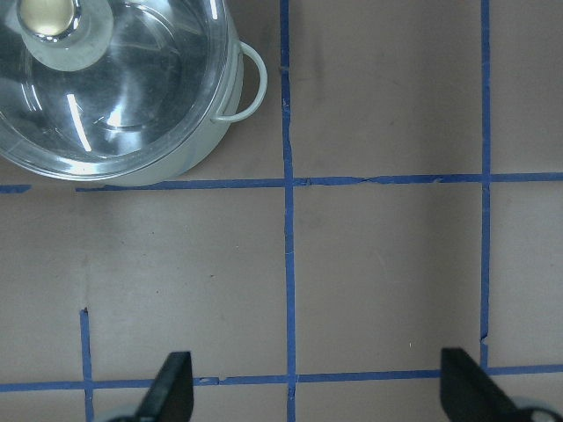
Q: how should u move the fingers to reach the pot @ (201, 145) (side, height, depth)
A: 9.2 cm to the left / 9.7 cm up / 23.9 cm forward
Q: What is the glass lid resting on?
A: The glass lid is resting on a pot.
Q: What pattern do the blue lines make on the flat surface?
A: A grid of rectangles
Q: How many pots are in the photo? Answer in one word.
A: One
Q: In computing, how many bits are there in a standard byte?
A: Eight bits
